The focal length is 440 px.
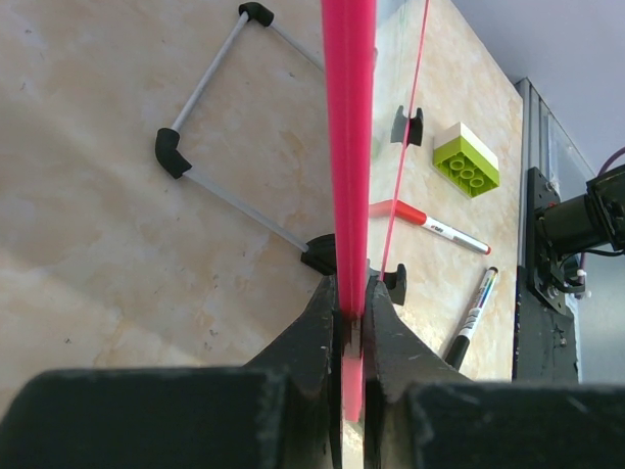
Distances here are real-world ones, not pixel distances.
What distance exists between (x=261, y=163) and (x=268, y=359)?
0.672ft

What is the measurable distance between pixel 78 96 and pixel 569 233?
0.473 m

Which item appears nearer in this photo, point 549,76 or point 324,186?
point 324,186

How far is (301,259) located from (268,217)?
33 millimetres

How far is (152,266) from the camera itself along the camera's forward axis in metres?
0.215

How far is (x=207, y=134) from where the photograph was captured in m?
0.260

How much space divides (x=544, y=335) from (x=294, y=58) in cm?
36.0

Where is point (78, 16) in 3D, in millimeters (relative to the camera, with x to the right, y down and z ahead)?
(-118, -110, 233)

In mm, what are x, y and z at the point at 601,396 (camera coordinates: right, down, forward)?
(22, 13, 32)

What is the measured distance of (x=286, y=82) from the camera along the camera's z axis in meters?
0.316

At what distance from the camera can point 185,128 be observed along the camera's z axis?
0.823ft

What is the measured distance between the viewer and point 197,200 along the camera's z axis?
24.1cm

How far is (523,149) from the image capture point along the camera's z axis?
584mm

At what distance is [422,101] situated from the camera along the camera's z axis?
17.22 inches

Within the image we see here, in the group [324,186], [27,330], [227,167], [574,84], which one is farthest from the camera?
[574,84]

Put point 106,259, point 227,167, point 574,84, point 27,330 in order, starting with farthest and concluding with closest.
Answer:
1. point 574,84
2. point 227,167
3. point 106,259
4. point 27,330

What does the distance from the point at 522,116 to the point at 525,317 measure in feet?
1.130

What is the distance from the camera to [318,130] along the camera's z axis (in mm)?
322

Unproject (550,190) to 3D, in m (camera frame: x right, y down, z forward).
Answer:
(0.321, -0.059, 0.566)

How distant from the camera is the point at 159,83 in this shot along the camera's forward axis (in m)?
0.251

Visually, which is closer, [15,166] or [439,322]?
[15,166]

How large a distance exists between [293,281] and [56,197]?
126 millimetres

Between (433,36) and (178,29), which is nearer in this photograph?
(178,29)
